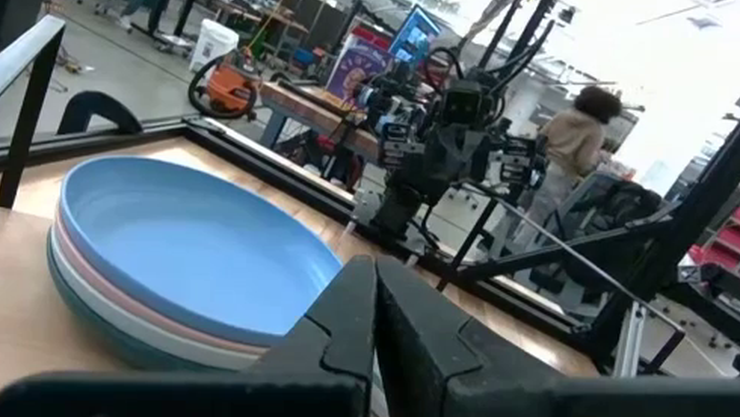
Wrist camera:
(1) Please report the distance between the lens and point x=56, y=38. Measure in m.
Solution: Depth: 0.287 m.
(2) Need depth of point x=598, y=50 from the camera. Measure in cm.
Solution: It's 441.8 cm away.
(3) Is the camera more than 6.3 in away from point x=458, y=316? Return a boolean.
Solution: False
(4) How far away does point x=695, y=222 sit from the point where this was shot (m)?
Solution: Around 0.717 m.
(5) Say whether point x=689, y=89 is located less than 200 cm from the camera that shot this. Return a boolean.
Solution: False
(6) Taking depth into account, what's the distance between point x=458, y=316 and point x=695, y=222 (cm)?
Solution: They're about 77.9 cm apart.
